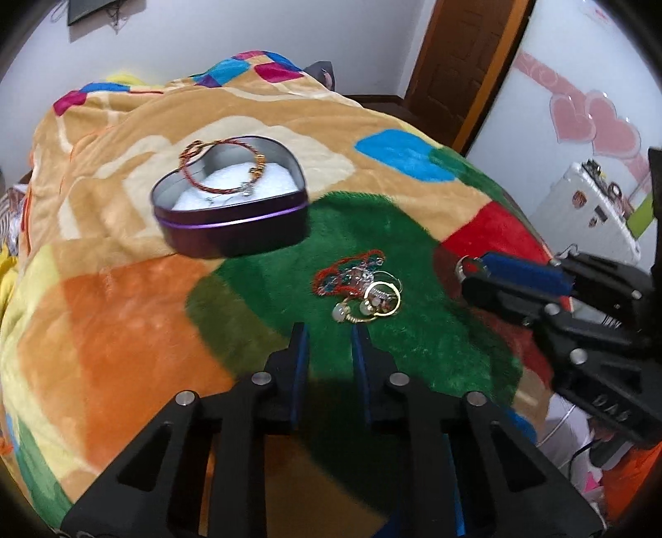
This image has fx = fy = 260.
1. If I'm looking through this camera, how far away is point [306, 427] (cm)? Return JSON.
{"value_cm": 9.0}
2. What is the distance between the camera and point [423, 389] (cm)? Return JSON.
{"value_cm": 6.9}
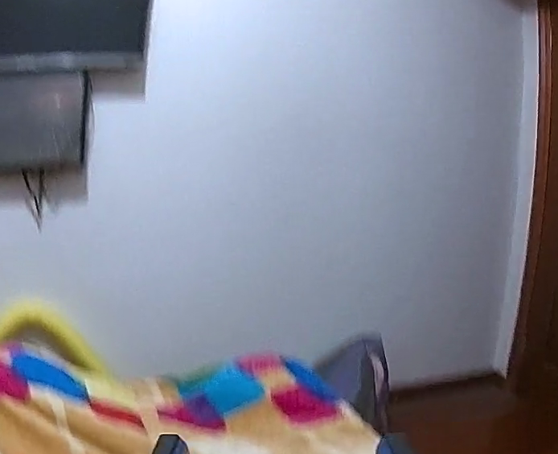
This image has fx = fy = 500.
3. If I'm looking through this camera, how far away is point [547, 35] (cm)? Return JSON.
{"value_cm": 197.0}
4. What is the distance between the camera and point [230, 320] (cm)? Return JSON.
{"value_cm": 168.8}
